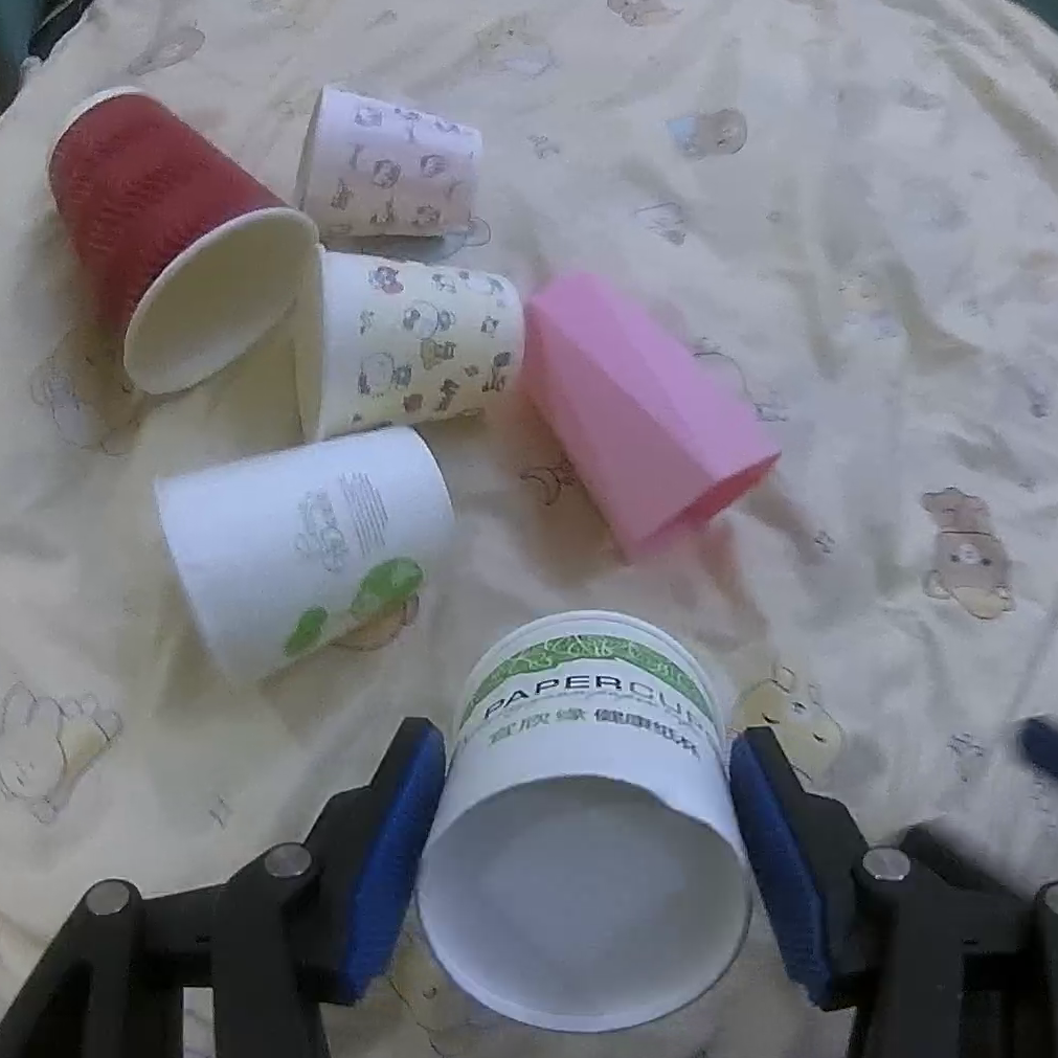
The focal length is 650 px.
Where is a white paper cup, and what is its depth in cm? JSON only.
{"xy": [589, 794], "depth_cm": 8.5}
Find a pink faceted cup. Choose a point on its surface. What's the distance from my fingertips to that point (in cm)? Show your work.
Where the fingertips would meet: at (583, 744), depth ≈ 13.1 cm
Pink faceted cup: at (645, 412), depth ≈ 20.0 cm
Ahead = object depth − fingertip depth = 20.0 − 13.1 = 6.9 cm
Right of the fingertips ≈ 2.0 cm
Down from the fingertips ≈ -8.7 cm
Total distance = √(ahead² + right² + down²) = √(6.9² + 2.0² + (-8.7)²) = 11.3 cm
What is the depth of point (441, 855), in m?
0.085
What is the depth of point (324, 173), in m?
0.191
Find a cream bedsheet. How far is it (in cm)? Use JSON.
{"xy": [896, 271], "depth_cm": 31.5}
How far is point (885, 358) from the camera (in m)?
0.301
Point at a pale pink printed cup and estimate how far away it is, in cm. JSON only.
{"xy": [388, 161], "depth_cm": 20.2}
